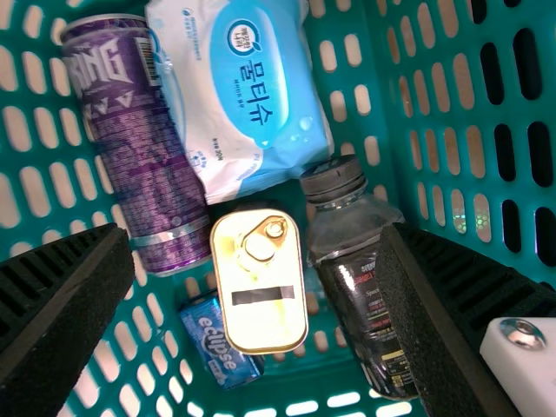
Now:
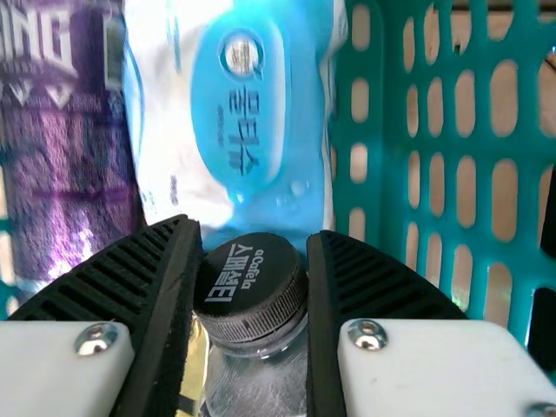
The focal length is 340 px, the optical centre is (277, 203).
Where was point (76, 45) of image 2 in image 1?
[126, 63]
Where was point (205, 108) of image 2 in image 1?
[224, 83]
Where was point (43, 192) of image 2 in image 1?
[135, 170]
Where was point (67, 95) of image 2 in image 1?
[130, 99]
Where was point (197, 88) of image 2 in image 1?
[215, 70]
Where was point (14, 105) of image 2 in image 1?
[100, 115]
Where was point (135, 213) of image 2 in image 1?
[194, 173]
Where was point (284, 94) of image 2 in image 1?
[278, 57]
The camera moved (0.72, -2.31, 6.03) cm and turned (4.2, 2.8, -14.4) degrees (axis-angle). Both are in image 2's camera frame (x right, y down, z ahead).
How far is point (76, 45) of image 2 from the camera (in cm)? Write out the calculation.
In image 1: (126, 63)
Lens distortion: small
Corrected for the turn = (126, 63) rotated by (-4.2, -2.8, 14.4) degrees = (147, 54)
Parallax in x = 147 - 76 = 71 px
Pixels from centre = 147 - 277 = -130 px
Depth = (focal length * move right - pixels from centre * move ahead) / parallax = (340 * 0.72 - (-130) * 6.03) / 71 = (244.8 - (-783.9)) / 71 = 1028.7 / 71 = 14.5 cm
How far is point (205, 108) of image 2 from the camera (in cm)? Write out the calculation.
In image 1: (224, 83)
Lens distortion: small
Corrected for the turn = (224, 83) rotated by (-4.2, -2.8, 14.4) degrees = (237, 98)
Parallax in x = 237 - 205 = 32 px
Pixels from centre = 237 - 277 = -40 px
Depth = (focal length * move right - pixels from centre * move ahead) / parallax = (340 * 0.72 - (-40) * 6.03) / 32 = (244.8 - (-241.2)) / 32 = 486 / 32 = 15.2 cm
